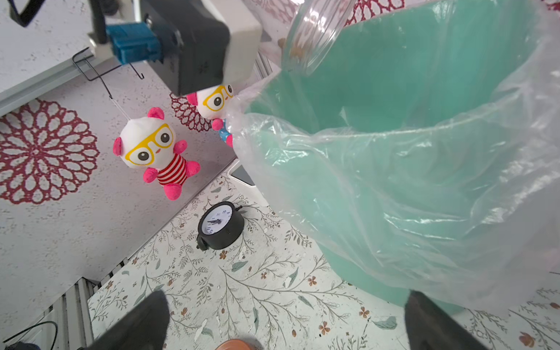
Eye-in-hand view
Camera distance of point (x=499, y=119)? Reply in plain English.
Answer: Around 11 cm.
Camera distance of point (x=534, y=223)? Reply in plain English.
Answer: Around 12 cm.
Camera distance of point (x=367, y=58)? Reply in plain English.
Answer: Around 30 cm.
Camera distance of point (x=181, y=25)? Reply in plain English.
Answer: Around 10 cm.
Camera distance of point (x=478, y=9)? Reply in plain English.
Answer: Around 21 cm.
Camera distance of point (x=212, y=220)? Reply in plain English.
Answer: Around 52 cm.
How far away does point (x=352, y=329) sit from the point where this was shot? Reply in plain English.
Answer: It's roughly 31 cm from the lens.
